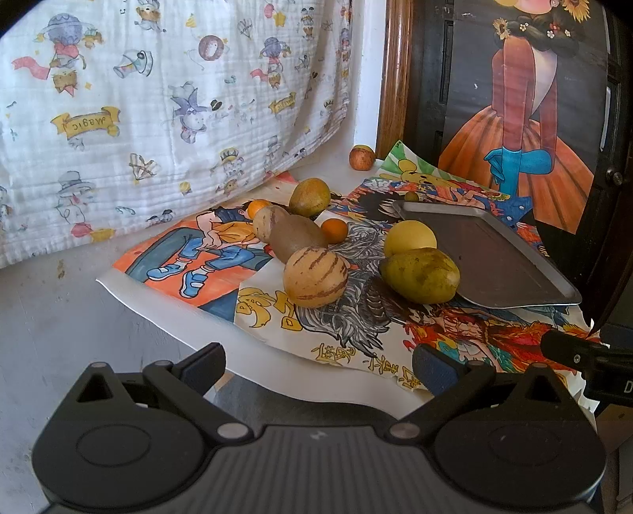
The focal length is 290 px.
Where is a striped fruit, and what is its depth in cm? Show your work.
Position in the image: (315, 273)
Endpoints: (283, 277), (347, 277)
Size in pixels = 347 − 283 = 64 px
Physical size ≈ 5.1 cm
Distance from the camera = focal length × physical size / size in pixels = 290 × 5.1 / 64 = 23.1 cm
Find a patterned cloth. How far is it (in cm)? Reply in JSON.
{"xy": [143, 113], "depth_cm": 22.6}
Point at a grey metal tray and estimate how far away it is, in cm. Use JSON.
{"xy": [504, 273], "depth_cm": 32.2}
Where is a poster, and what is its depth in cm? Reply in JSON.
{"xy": [528, 84], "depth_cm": 62.2}
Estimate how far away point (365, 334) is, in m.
0.213
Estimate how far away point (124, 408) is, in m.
0.059
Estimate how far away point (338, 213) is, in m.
0.418
